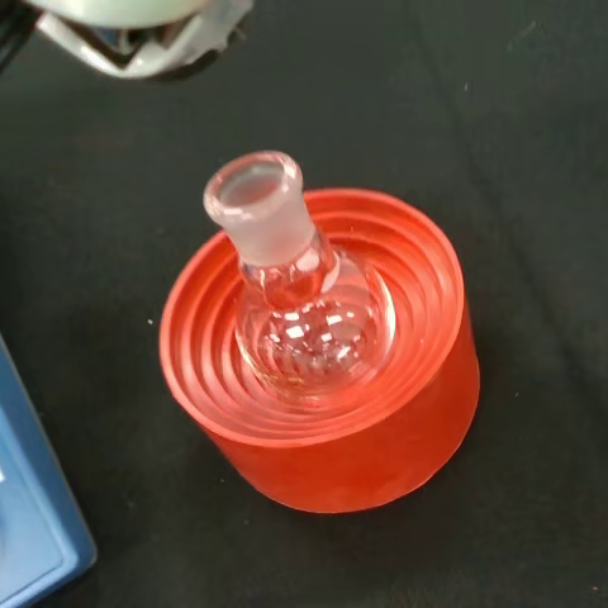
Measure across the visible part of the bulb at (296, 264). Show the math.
True size ≈ 7.4 cm
Edges: (262, 152), (335, 389)
Apparent size = √((335 - 262)² + (389 - 152)²) = 248 px
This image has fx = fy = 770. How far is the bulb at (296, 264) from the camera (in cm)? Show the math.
Depth = focal length · true size / apparent size = 770 · 7.4 / 248 = 23.0 cm
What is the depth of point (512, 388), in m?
0.254
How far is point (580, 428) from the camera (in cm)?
24.2
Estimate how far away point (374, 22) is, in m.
0.373
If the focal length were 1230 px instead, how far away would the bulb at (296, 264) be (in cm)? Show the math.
Depth = focal length · true size / apparent size = 1230 · 7.4 / 248 = 36.7 cm
